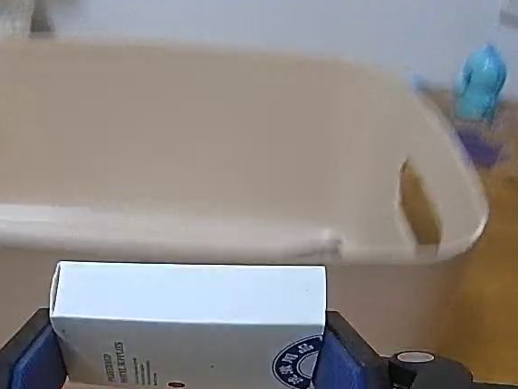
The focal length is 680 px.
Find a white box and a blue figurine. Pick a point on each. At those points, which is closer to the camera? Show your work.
White box: pixel (137, 325), depth ≈ 12.5 cm
Blue figurine: pixel (484, 72), depth ≈ 60.1 cm
Depths: 12.5 < 60.1
Answer: white box
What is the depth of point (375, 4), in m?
0.68
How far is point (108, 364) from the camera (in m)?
0.13
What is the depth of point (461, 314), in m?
0.36
